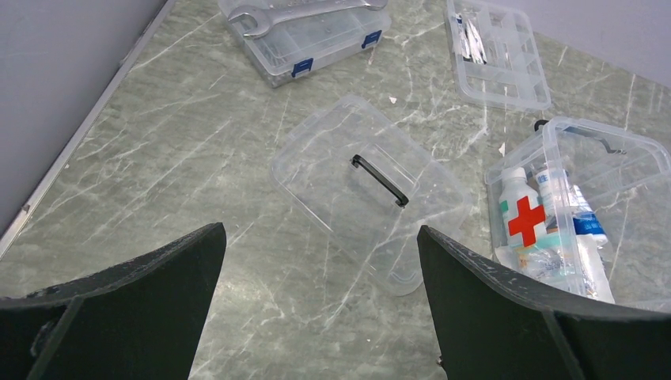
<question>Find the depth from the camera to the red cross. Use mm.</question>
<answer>Approx. 387 millimeters.</answer>
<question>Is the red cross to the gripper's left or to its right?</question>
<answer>Right.</answer>
